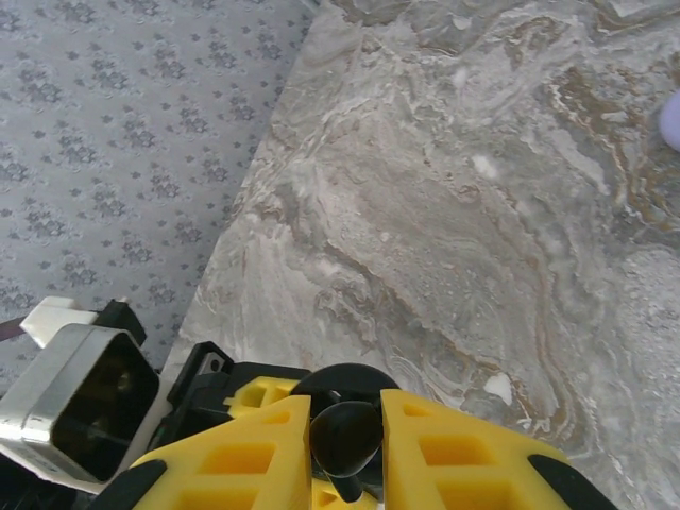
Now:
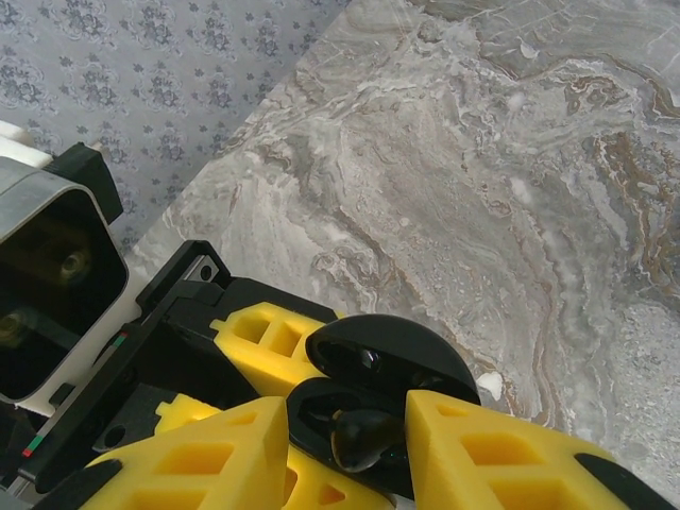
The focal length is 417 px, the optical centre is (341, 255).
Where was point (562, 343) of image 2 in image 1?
[563, 322]
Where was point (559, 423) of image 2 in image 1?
[580, 417]
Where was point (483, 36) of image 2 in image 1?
[418, 26]
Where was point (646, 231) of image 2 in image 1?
[624, 165]
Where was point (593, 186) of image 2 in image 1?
[555, 136]
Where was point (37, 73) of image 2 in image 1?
[56, 210]
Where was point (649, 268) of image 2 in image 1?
[638, 207]
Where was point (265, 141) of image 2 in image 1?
[258, 200]
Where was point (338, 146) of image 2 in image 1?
[316, 182]
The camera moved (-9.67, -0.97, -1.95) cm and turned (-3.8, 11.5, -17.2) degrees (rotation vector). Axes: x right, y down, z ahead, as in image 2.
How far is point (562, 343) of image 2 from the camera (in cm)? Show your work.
Match in image 1: (563, 322)
Lens distortion: small
With the camera's turn undone = (563, 322) rotated by (3.8, -11.5, 17.2) degrees = (441, 336)
Disparity in x = 441 - 562 = -121 px
Pixels from centre = 441 - 341 = 100 px
Depth = (focal length * move right - pixels from centre * move ahead) / disparity = (417 * (-9.67) - 100 * (-1.95)) / (-121) = (-4032.39 - (-195)) / (-121) = -3837.39 / (-121) = 31.7 cm
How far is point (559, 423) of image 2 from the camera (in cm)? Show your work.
Match in image 1: (580, 417)
Lens distortion: small
With the camera's turn undone = (580, 417) rotated by (3.8, -11.5, 17.2) degrees = (429, 420)
Disparity in x = 429 - 559 = -130 px
Pixels from centre = 429 - 341 = 88 px
Depth = (focal length * move right - pixels from centre * move ahead) / disparity = (417 * (-9.67) - 88 * (-1.95)) / (-130) = (-4032.39 - (-171.6)) / (-130) = -3860.79 / (-130) = 29.7 cm
